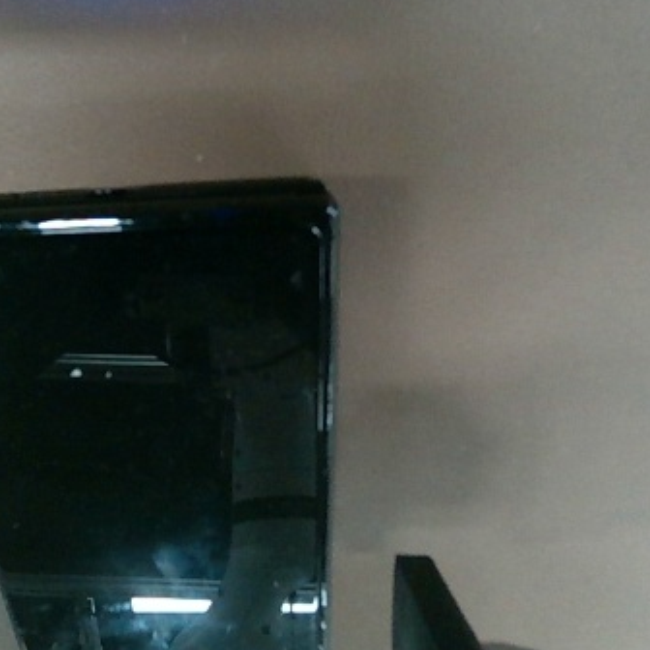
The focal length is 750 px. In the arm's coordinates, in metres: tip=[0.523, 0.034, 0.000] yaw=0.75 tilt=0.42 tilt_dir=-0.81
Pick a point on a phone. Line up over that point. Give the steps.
Phone: pixel (138, 472)
Where the gripper would land: (179, 571)
Gap right in the image ≈ -0.006 m
Gap up in the image ≈ 0.034 m
Image right, in the arm's axes = (cos(yaw), sin(yaw)) = (cos(0.75), sin(0.75)) = (0.732, 0.682)
Image up, in the arm's axes = (-sin(yaw), cos(yaw)) = (-0.682, 0.732)
Move = gap right × image right + gap up × image up = -0.006 × (0.732, 0.682) + 0.034 × (-0.682, 0.732) = (-0.028, 0.021) m
Target = tip + move = (0.523, 0.034) + (-0.028, 0.021) = (0.495, 0.055) m
Length of the move = √((-0.028)² + 0.021²) = 0.035 m
Lined up already (within 0.02 m)? 0.035 ≥ 0.02, so no
